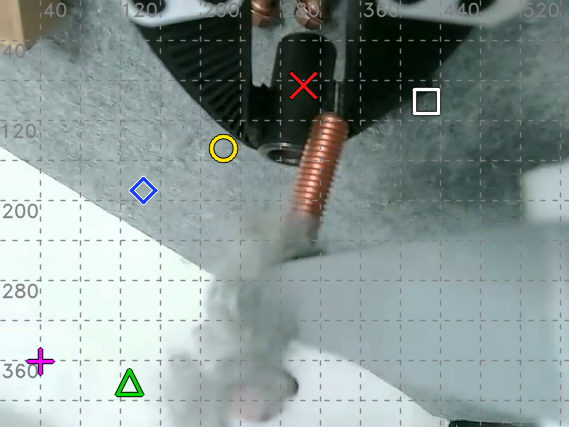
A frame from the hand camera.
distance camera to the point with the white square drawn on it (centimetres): 22
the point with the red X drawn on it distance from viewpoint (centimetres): 12
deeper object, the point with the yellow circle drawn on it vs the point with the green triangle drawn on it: point with the green triangle drawn on it
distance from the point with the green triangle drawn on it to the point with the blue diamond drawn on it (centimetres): 19
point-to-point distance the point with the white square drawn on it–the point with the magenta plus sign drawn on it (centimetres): 38
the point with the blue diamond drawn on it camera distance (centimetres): 38
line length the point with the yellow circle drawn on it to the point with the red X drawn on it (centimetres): 19
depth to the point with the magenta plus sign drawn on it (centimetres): 36
